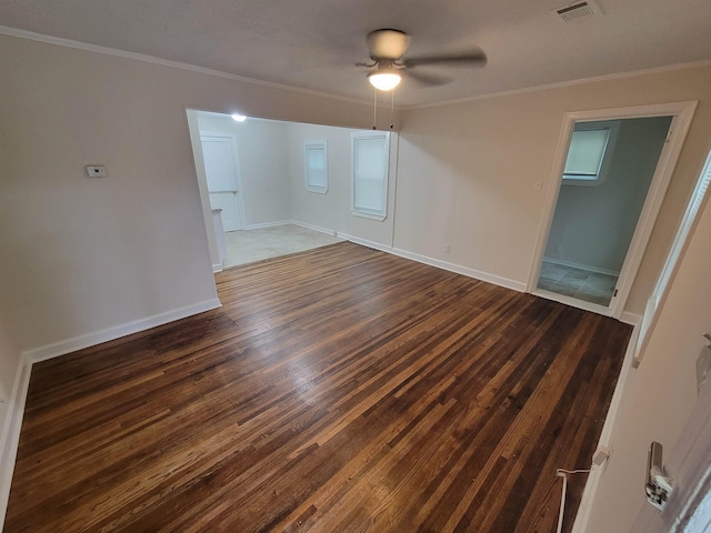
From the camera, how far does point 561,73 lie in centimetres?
270

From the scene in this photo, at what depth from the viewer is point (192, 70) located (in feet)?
8.52

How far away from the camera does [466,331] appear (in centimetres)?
283

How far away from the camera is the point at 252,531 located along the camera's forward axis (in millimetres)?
1297

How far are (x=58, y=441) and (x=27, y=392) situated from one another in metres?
0.69

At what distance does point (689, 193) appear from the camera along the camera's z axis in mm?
2473

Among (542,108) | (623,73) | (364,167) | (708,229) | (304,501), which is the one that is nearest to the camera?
(708,229)

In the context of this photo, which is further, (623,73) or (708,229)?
(623,73)

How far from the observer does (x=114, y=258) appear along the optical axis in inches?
101

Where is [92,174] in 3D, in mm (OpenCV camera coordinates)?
(-2124, -741, 2330)

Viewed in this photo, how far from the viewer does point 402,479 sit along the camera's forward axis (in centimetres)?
152

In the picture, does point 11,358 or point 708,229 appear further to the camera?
point 11,358

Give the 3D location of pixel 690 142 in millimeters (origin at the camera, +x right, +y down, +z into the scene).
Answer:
(2840, -1050, 2443)

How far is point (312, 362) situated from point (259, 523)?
1142 mm

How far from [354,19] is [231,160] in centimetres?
552

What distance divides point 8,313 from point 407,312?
3.37 meters

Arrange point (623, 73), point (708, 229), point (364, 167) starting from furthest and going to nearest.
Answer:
point (364, 167) > point (623, 73) > point (708, 229)

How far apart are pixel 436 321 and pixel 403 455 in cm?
156

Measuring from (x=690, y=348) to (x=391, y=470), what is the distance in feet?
4.61

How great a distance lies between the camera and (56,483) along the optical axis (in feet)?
4.89

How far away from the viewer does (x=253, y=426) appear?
1.82 metres

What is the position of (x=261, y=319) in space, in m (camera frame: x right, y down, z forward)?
(-0.99, 0.56, 3.05)

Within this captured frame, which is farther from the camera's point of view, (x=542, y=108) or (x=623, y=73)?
(x=542, y=108)
